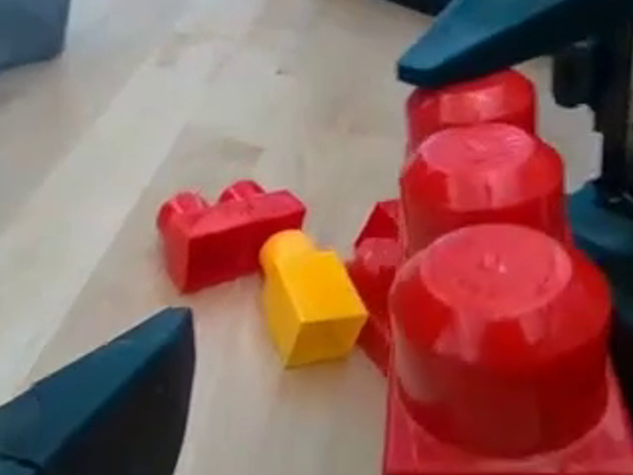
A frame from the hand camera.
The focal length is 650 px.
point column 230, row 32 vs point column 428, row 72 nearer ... point column 428, row 72
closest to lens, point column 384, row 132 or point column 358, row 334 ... point column 358, row 334
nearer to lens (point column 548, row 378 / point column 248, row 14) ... point column 548, row 378
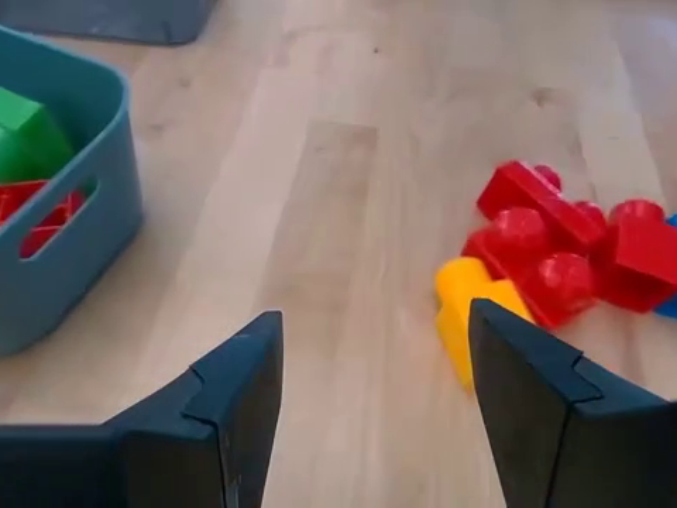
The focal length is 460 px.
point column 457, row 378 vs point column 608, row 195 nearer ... point column 457, row 378
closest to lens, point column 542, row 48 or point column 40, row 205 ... point column 40, row 205
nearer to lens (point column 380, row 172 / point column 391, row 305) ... point column 391, row 305
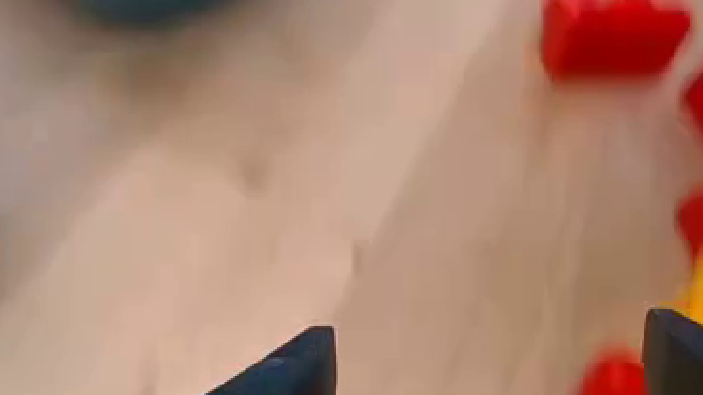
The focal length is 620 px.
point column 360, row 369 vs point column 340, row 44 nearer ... point column 360, row 369
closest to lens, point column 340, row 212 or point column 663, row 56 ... point column 340, row 212
